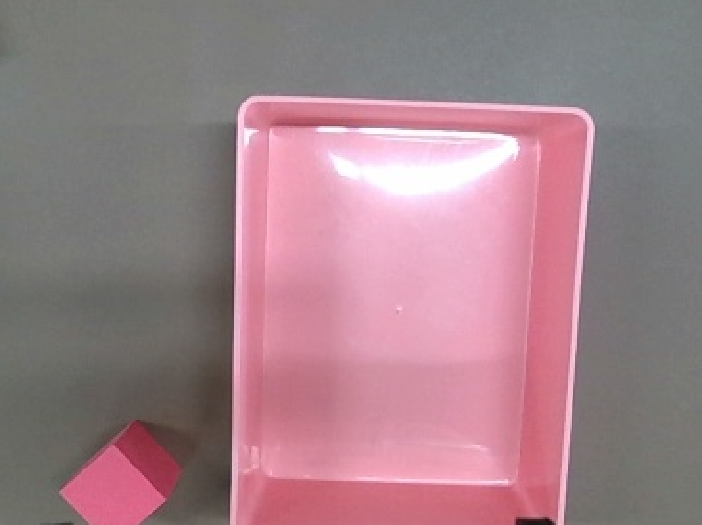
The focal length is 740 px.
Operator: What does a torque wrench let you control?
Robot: How tightly a bolt is turned
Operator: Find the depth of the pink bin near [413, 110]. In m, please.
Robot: That's 0.512 meters.
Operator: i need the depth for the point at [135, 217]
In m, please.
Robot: Roughly 0.602 meters.
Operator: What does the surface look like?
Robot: It is a plain, dark grey surface.
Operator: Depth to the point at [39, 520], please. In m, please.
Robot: The camera is 0.635 meters from the point at [39, 520].
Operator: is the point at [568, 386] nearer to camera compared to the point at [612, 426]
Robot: Yep.
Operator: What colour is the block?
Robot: The block is a deep reddish pink.
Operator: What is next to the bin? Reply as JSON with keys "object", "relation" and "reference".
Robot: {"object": "block", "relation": "next to", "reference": "bin"}
